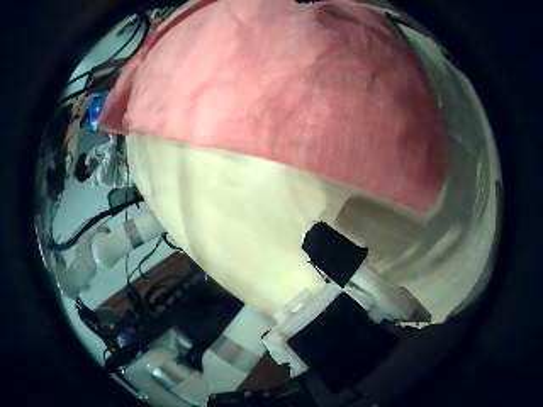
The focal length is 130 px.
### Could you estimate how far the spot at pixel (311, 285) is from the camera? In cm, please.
10.9

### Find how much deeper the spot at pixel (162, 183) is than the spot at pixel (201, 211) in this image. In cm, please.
4.8

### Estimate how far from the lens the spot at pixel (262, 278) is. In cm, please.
14.4

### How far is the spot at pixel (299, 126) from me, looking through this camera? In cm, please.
6.8

